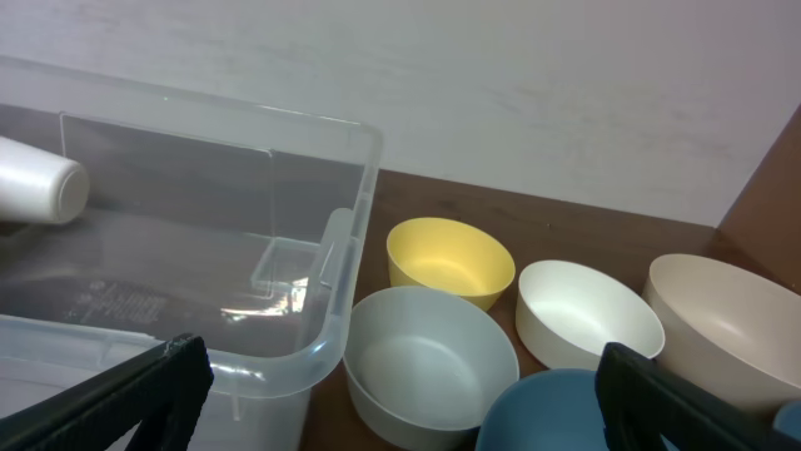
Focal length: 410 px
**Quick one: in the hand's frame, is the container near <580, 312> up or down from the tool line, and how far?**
It's 16.5cm down in the gripper's frame.

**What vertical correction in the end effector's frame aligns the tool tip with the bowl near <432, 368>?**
Go 15.3cm down.

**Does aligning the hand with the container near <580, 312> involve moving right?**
Yes

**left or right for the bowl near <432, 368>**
For the bowl near <432, 368>, it's right.

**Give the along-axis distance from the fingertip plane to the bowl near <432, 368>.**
Around 15.9cm to go.

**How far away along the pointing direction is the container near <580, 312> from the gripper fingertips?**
24.5cm or so.

